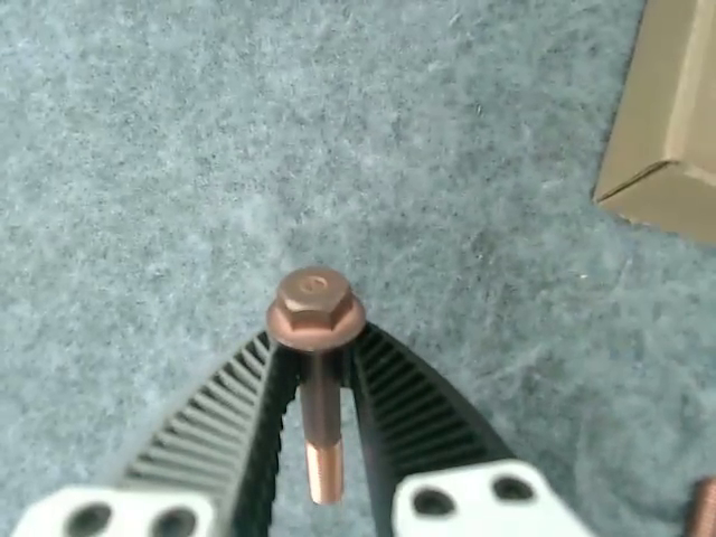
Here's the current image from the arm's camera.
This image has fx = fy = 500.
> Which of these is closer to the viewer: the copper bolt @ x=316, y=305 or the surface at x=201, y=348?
copper bolt @ x=316, y=305
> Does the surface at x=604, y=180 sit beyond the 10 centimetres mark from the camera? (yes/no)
Yes.
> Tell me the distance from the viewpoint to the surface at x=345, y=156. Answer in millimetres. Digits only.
185
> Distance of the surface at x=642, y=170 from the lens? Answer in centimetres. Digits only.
14.6
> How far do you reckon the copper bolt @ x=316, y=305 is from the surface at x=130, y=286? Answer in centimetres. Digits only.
10.3
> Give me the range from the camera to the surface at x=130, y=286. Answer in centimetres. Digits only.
17.9
